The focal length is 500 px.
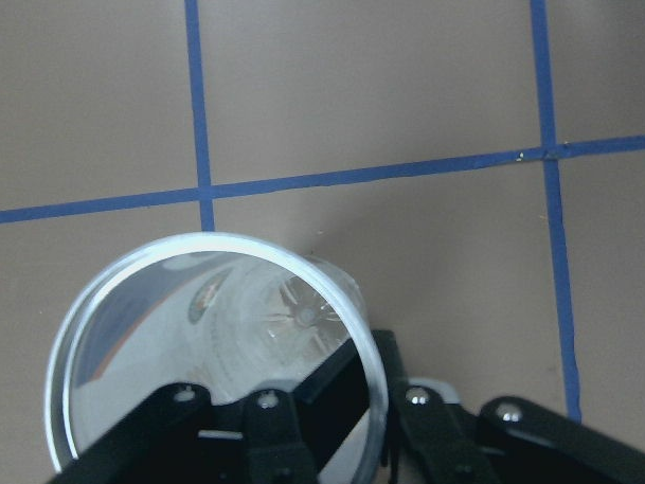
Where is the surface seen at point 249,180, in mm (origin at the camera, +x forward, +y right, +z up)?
(358, -53, 44)

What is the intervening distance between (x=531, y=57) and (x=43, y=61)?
359 mm

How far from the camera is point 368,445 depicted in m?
0.13

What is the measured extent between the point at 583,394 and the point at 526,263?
94 millimetres

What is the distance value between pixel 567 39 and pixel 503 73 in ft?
0.15

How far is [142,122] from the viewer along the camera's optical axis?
370 mm

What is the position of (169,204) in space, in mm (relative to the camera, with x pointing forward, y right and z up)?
(365, -112, 27)

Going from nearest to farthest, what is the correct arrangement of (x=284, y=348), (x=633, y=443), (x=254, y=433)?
(x=254, y=433)
(x=284, y=348)
(x=633, y=443)

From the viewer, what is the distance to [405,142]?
1.134 ft

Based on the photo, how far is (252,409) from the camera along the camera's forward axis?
11.1 cm

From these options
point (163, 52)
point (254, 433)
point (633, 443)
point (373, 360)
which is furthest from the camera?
point (163, 52)

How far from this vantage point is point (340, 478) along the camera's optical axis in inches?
5.44

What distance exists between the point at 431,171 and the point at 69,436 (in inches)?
10.37

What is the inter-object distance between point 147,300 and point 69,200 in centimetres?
24.0

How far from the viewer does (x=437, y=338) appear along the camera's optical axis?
13.33 inches

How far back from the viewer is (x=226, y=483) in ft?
0.34

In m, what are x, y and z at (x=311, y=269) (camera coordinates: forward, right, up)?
(0.150, -0.003, -0.008)

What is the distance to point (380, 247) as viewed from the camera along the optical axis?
1.133ft

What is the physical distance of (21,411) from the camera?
1.230 ft

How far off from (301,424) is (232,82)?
0.982 ft

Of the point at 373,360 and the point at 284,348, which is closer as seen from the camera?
the point at 373,360

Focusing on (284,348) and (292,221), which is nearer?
(284,348)

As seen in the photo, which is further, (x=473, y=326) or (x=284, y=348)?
(x=473, y=326)
